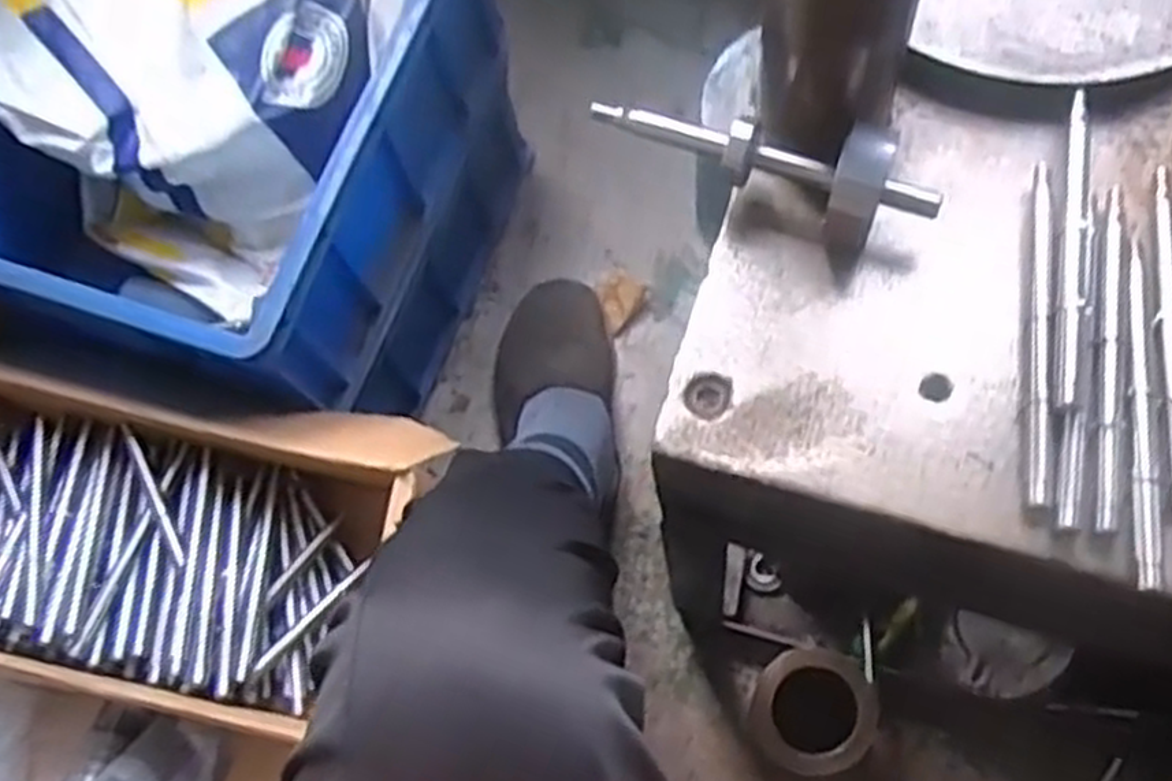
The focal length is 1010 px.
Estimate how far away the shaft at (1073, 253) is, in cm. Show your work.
Edges: (1079, 91), (1063, 412)
Actual size ≈ 14.6 cm
Size in pixels = √((1079 − 1063)² + (412 − 91)²) = 321 px
Distance = focal length × actual size ÷ size in pixels = 1010 × 14.6 ÷ 321 = 45.9 cm
